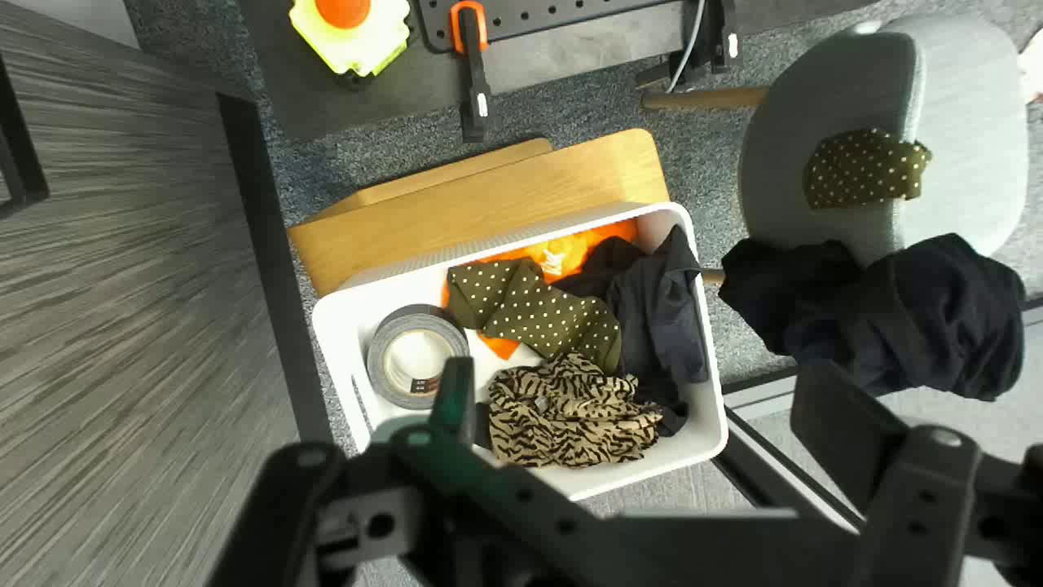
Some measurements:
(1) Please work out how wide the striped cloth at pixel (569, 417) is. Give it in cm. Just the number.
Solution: 13.4
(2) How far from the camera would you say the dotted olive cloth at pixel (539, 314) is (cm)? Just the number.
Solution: 68.4
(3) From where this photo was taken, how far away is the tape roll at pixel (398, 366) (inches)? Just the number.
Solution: 28.9
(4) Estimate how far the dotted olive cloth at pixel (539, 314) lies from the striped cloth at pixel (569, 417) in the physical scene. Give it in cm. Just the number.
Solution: 12.5
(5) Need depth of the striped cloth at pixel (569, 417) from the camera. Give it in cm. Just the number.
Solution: 69.3
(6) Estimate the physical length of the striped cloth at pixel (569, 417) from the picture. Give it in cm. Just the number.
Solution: 19.8
